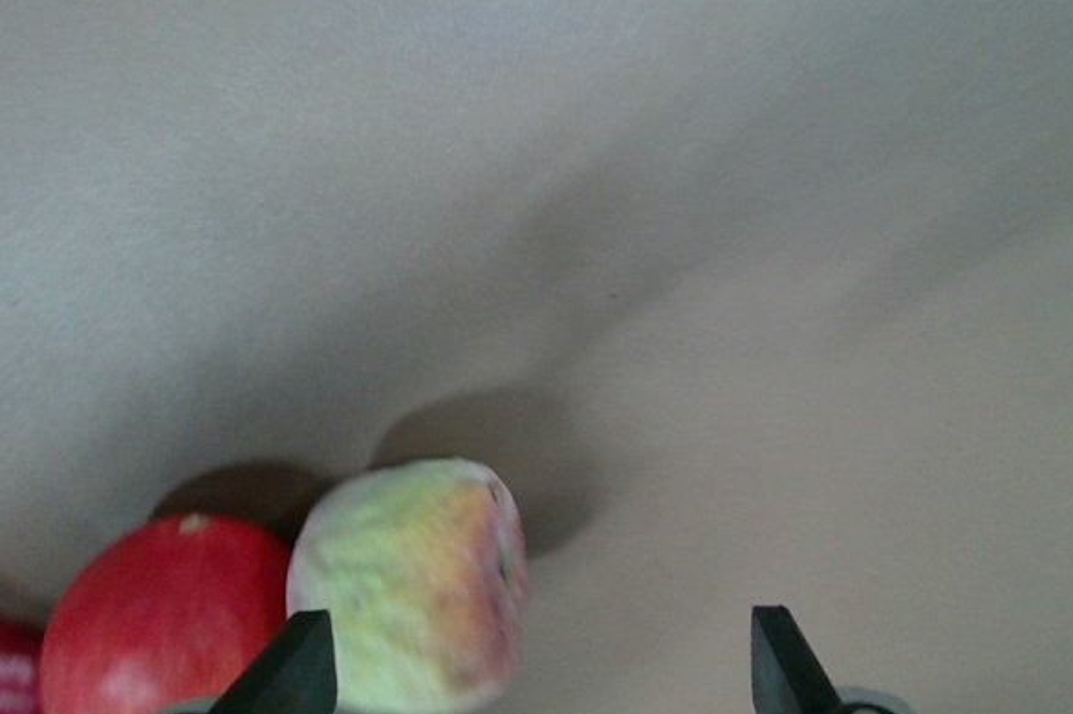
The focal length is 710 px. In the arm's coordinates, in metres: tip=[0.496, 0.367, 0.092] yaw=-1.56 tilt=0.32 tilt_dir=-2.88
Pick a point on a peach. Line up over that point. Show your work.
Peach: pixel (411, 590)
Where the gripper would land: (535, 429)
Offset right in the image ≈ -0.036 m
Offset up in the image ≈ -0.016 m
Image right, in the arm's axes = (cos(yaw), sin(yaw)) = (cos(-1.56), sin(-1.56)) = (0.011, -1.000)
Image up, in the arm's axes = (-sin(yaw), cos(yaw)) = (1.000, 0.011)
Move = offset right * image right + offset up * image up = -0.036 * (0.011, -1.000) + (-0.016) * (1.000, 0.011) = (-0.016, 0.036) m
New position = tip + move = (0.496, 0.367) + (-0.016, 0.036) = (0.480, 0.403) m
Length of the move = sqrt((-0.016)^2 + 0.036^2) = 0.039 m
Lined up to begin with (within 0.02 m)? 0.039 >= 0.02, so no
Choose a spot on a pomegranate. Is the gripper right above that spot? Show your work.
Pomegranate: pixel (149, 625)
Where the gripper would land: (535, 429)
Offset right in the image ≈ -0.106 m
Offset up in the image ≈ -0.020 m
Image right, in the arm's axes = (cos(yaw), sin(yaw)) = (cos(-1.56), sin(-1.56)) = (0.011, -1.000)
Image up, in the arm's axes = (-sin(yaw), cos(yaw)) = (1.000, 0.011)
Move = offset right * image right + offset up * image up = -0.106 * (0.011, -1.000) + (-0.020) * (1.000, 0.011) = (-0.021, 0.106) m
New position = tip + move = (0.496, 0.367) + (-0.021, 0.106) = (0.475, 0.473) m
Length of the move = sqrt((-0.021)^2 + 0.106^2) = 0.108 m
Lined up (within 0.02 m)? 0.108 >= 0.02, so no
